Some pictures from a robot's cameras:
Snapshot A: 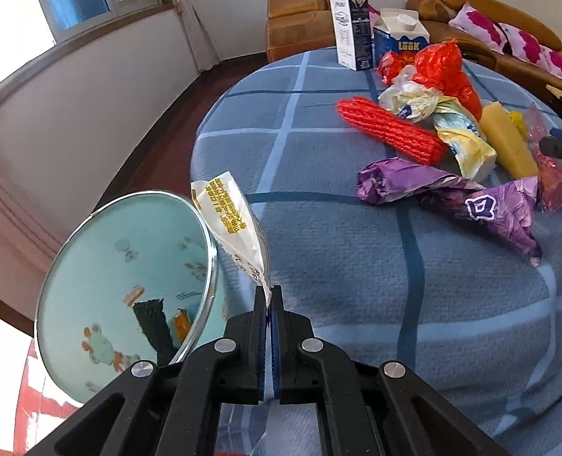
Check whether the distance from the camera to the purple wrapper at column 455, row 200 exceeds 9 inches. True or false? false
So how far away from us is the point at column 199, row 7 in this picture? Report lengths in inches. ~66.6 inches
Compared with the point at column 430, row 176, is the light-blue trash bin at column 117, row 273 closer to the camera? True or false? false
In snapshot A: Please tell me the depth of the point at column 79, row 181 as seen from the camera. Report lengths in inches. ~39.5 inches
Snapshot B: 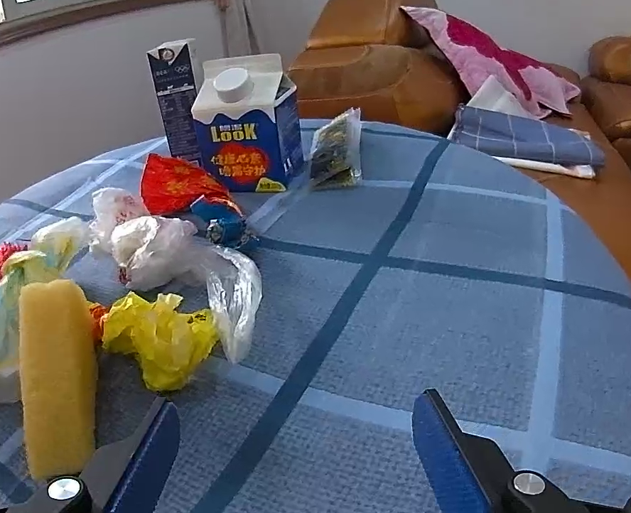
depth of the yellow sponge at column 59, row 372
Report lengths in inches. ~6.1 inches
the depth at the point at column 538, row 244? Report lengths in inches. ~9.9 inches
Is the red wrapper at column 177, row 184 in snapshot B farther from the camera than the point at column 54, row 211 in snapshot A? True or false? false
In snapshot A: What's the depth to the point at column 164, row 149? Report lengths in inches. ~61.3 inches
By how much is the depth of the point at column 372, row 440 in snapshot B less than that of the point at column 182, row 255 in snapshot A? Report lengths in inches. 6.8 inches
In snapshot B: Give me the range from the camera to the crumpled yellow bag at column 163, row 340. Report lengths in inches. ~6.8 inches
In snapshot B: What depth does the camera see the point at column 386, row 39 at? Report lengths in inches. ~46.2 inches
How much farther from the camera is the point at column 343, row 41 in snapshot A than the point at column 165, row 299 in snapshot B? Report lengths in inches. 6.5 inches
